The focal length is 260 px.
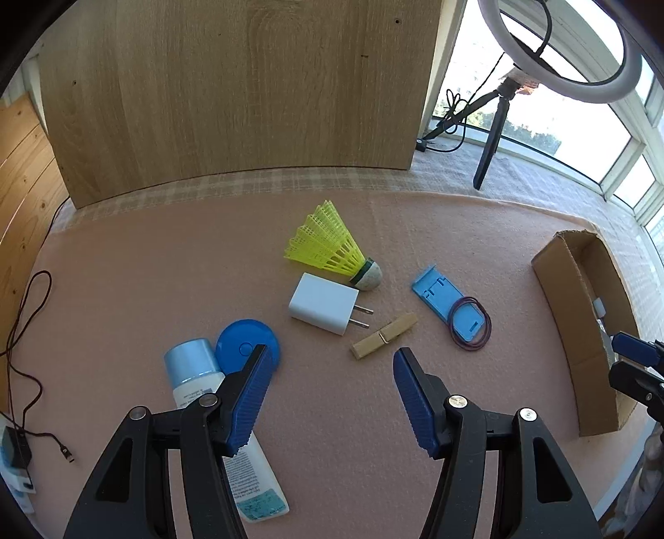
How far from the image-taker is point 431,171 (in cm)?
33.4

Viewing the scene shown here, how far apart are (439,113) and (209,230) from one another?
15.56 inches

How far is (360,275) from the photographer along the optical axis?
8.16 inches

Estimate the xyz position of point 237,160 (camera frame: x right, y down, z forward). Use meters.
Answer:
(-0.124, -0.157, 0.285)

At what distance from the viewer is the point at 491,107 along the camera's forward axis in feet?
1.203

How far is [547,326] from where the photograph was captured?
0.221 meters

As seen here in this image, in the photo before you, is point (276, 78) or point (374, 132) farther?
point (374, 132)

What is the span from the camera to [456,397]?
0.075 m

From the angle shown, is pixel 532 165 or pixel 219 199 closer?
pixel 219 199

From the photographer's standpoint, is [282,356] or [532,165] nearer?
[282,356]

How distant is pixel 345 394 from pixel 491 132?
1.316 feet

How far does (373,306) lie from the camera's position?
0.219m

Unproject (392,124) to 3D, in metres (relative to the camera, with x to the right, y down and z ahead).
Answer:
(0.074, -0.199, 0.271)

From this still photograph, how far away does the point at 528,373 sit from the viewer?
0.634ft

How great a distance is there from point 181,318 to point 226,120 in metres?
0.229

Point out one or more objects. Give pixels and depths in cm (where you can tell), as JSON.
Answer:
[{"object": "blue round lid", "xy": [249, 346]}, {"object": "purple hair band", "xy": [471, 328]}, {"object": "wooden clothespin", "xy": [384, 335], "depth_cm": 19.4}, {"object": "yellow shuttlecock", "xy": [332, 249], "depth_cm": 20.2}, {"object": "white charger plug", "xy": [326, 303], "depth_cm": 19.3}, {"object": "wooden board", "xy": [233, 95], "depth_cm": 21.6}]

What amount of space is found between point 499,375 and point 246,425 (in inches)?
8.87

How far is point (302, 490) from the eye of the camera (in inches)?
5.55
